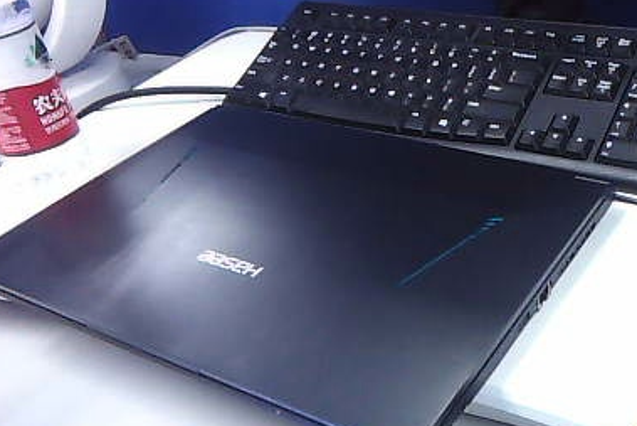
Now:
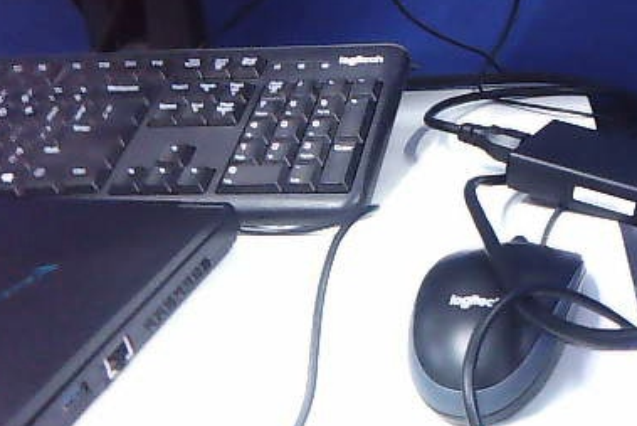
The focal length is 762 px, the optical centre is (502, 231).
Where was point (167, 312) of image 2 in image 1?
[568, 262]
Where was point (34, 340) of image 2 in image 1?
[498, 277]
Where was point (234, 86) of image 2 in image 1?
[611, 65]
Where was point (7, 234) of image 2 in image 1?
[460, 181]
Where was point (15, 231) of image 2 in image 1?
[466, 180]
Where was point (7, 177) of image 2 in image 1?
[443, 122]
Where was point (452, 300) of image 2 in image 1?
out of view
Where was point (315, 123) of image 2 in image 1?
out of view
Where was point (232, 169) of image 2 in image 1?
[608, 143]
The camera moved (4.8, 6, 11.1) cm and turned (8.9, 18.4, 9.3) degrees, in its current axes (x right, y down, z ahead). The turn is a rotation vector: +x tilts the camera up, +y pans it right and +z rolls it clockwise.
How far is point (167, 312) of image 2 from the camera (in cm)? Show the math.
In image 1: (568, 262)
Lens distortion: small
With the camera's turn undone = (568, 262) rotated by (-8.9, -18.4, -9.3) degrees = (334, 394)
Disparity in x = 334 - 167 = 167 px
Pixels from centre = 334 - 502 = -168 px
Depth = (focal length × move right - pixels from centre × move ahead) / disparity = (762 × 4.8 - (-168) × 11.1) / 167 = (3657.6 - (-1864.8)) / 167 = 5522.4 / 167 = 33.1 cm
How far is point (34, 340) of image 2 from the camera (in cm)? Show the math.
In image 1: (498, 277)
Lens distortion: small
With the camera's turn undone = (498, 277) rotated by (-8.9, -18.4, -9.3) degrees = (260, 425)
Disparity in x = 260 - 34 = 226 px
Pixels from centre = 260 - 502 = -242 px
Depth = (focal length × move right - pixels from centre × move ahead) / disparity = (762 × 4.8 - (-242) × 11.1) / 226 = (3657.6 - (-2686.2)) / 226 = 6343.8 / 226 = 28.1 cm
